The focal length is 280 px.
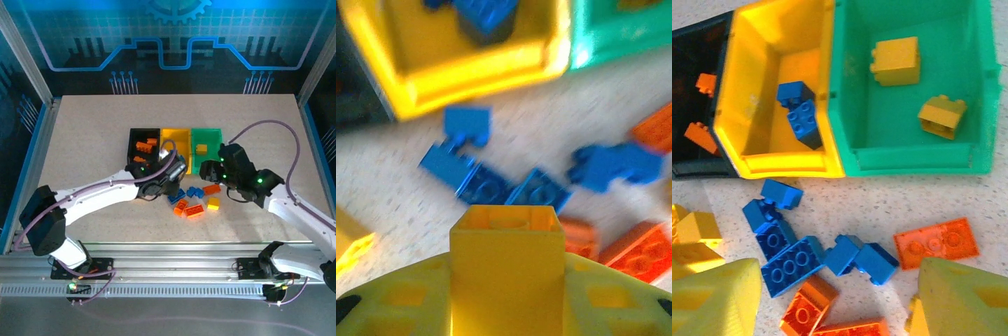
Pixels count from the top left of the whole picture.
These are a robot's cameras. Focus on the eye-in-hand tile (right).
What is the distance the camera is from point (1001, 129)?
242 millimetres

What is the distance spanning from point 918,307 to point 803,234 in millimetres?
135

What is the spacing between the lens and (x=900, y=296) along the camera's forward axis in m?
0.242

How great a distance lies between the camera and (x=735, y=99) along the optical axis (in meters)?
0.282

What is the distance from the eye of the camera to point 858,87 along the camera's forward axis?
0.865 ft

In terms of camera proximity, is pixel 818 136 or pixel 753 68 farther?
pixel 753 68

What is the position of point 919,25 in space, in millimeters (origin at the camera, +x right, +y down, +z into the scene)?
(84, -151, 292)

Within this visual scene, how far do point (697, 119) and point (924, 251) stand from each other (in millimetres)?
335

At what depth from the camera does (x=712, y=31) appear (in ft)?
1.050

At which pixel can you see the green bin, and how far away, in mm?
(918, 162), 226 mm

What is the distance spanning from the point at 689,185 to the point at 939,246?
0.328 meters

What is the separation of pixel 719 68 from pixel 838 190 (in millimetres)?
180

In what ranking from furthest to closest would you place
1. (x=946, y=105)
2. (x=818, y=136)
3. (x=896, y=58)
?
(x=818, y=136), (x=896, y=58), (x=946, y=105)

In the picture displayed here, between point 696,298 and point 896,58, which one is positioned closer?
point 696,298

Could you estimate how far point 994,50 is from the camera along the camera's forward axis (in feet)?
0.605

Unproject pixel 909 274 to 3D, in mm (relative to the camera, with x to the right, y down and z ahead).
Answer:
(61, 95, 244)

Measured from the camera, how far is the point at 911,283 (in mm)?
241

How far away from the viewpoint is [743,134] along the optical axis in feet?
0.948
